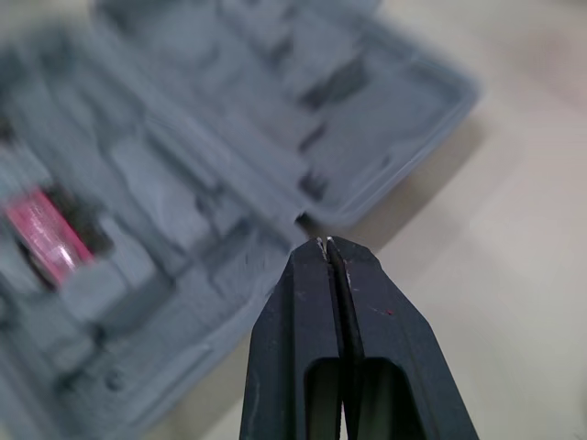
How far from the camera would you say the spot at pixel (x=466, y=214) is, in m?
0.161 meters.

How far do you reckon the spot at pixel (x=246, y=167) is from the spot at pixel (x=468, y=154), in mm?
106 millimeters.

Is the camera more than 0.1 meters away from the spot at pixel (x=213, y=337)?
Yep.

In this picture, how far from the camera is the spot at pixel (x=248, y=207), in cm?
15.9 centimeters.

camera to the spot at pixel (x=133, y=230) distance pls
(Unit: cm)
15.7 centimeters.

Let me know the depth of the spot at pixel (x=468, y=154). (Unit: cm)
17.2 centimeters.

